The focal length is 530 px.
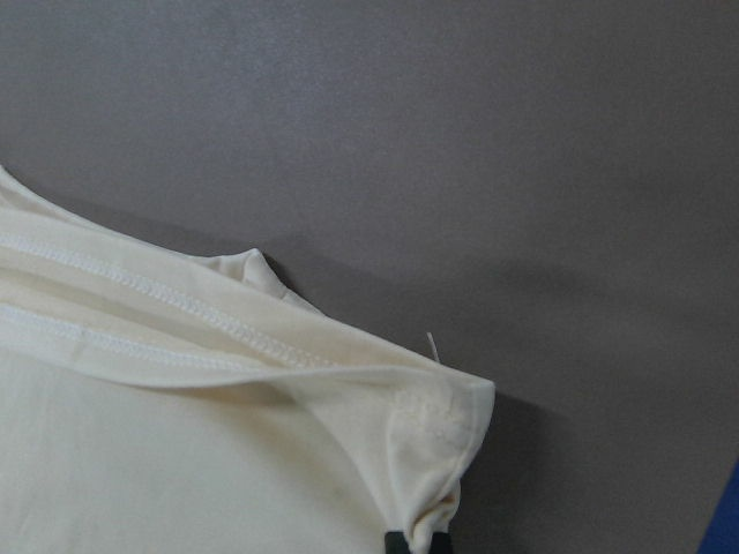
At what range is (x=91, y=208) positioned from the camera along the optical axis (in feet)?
0.78

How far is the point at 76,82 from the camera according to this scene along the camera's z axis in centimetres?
24.1

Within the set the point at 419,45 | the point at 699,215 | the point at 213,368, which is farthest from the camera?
the point at 213,368

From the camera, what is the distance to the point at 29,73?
0.25 metres

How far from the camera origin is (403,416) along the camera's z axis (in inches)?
6.94

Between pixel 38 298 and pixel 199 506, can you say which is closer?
pixel 199 506

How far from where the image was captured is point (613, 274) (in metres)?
0.17

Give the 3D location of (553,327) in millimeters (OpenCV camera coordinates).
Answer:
(58, 17, 170)

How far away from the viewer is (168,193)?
22.3 cm

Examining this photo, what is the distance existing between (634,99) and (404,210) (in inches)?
3.12

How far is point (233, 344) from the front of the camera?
207 millimetres

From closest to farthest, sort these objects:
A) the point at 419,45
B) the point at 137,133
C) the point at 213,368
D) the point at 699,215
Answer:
the point at 699,215 < the point at 419,45 < the point at 213,368 < the point at 137,133

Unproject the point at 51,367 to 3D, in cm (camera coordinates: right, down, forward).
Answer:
(-14.7, 4.3, 24.6)

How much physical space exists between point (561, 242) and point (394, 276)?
0.186 feet

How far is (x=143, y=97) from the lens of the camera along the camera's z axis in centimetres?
22.7

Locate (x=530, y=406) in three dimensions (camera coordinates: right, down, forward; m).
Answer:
(0.052, 0.043, 0.173)

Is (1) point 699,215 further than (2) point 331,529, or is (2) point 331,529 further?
(2) point 331,529

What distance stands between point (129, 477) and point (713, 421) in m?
0.22

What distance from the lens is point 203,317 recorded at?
213 mm

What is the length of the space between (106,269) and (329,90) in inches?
4.89

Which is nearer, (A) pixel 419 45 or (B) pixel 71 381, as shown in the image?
(A) pixel 419 45

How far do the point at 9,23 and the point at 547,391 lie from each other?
29.5cm

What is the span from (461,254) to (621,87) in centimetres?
7.1
